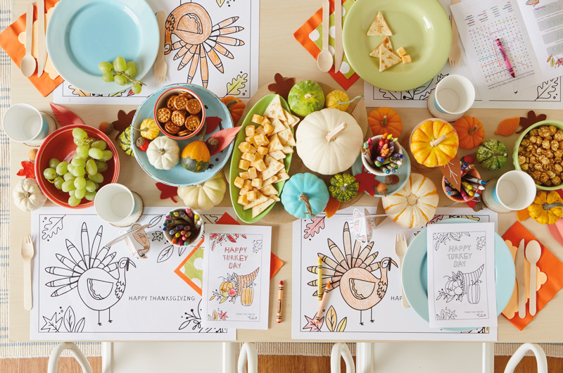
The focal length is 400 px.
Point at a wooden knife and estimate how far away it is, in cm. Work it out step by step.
Position in the image: (521, 279)
Edge pixels: (521, 318), (522, 238)
Span in pixels = sqrt((522 - 521)^2 + (318 - 238)^2) = 80 px
True span: about 16.6 cm
Depth = focal length * true span / span in pixels = 400 * 16.6 / 80 = 83.0 cm
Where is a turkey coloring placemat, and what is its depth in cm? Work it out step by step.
Position in the image: (115, 281)
Edge pixels: (34, 262), (235, 331)
Span in pixels = sqrt((235 - 34)^2 + (331 - 262)^2) = 213 px
True span: about 44.5 cm
Depth = focal length * true span / span in pixels = 400 * 44.5 / 213 = 83.6 cm
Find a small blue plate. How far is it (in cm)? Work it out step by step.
Position in the image: (421, 273)
Edge pixels: (401, 274), (515, 272)
Span in pixels = sqrt((515 - 401)^2 + (274 - 272)^2) = 114 px
True span: about 23.5 cm
Depth = focal length * true span / span in pixels = 400 * 23.5 / 114 = 82.5 cm
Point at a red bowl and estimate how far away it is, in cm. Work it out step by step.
Position in the image: (66, 153)
Edge pixels: (35, 176), (112, 143)
Span in pixels = sqrt((112 - 35)^2 + (176 - 143)^2) = 84 px
True span: about 17.4 cm
Depth = focal length * true span / span in pixels = 400 * 17.4 / 84 = 82.9 cm
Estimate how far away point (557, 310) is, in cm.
83.4
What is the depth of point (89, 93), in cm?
86.8
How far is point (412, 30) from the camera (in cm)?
86.7
